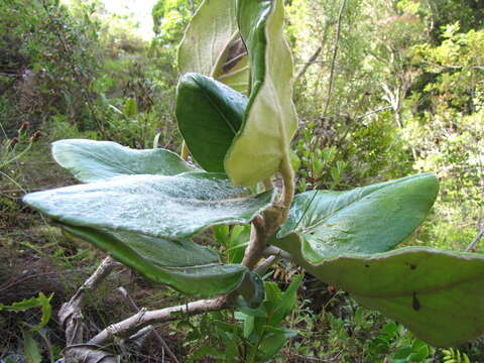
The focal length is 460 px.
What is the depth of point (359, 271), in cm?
24.7
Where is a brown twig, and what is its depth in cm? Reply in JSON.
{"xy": [156, 319], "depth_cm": 35.3}
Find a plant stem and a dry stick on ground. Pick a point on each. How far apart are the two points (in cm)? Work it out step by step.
Plant stem: at (287, 186), depth ≈ 28.4 cm
Dry stick on ground: at (78, 301), depth ≈ 39.8 cm
Gap in the image plane ≈ 19.6 cm
Depth gap = 39.8 − 28.4 = 11.4 cm
Distance = √(gap in the image plane² + depth gap²) = √(19.6² + 11.4²) = 22.7 cm
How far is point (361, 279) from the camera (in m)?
0.251
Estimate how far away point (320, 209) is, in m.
0.339
